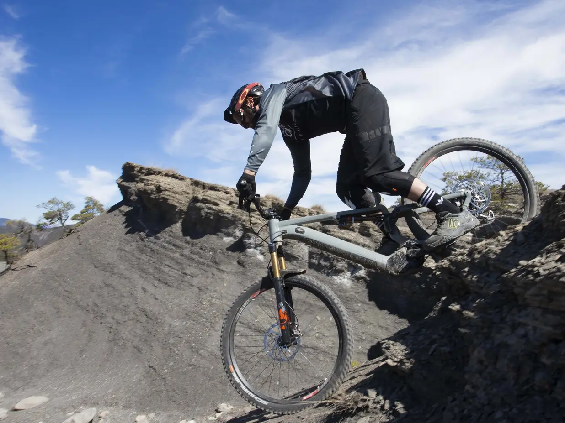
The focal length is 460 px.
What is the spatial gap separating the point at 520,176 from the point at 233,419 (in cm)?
440

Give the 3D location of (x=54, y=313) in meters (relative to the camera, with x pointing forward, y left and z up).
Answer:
(11.43, 5.52, -2.47)

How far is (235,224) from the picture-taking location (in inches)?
430

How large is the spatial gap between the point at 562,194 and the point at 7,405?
1023cm

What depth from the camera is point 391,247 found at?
4.21 meters

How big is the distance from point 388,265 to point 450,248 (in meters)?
1.20

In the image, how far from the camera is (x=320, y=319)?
380 centimetres

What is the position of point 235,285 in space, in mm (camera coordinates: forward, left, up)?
(10027, 1001, -1603)

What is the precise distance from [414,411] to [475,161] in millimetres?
2614

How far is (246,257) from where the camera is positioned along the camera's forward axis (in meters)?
10.5

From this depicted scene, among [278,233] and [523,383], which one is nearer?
[523,383]

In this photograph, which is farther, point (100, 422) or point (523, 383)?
point (100, 422)

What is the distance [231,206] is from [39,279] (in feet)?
18.9

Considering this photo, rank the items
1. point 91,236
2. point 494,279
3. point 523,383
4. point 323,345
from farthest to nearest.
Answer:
1. point 91,236
2. point 323,345
3. point 494,279
4. point 523,383

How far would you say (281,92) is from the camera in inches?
151

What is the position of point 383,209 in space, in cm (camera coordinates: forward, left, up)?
(393, -87, 2)

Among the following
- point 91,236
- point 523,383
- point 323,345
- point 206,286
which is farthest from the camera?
point 91,236

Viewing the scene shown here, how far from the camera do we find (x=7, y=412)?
8771 mm

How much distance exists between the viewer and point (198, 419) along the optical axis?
729 centimetres

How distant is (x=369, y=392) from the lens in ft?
10.5

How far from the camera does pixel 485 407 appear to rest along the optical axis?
226cm

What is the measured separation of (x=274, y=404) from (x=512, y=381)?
202 cm

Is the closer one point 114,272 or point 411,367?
point 411,367
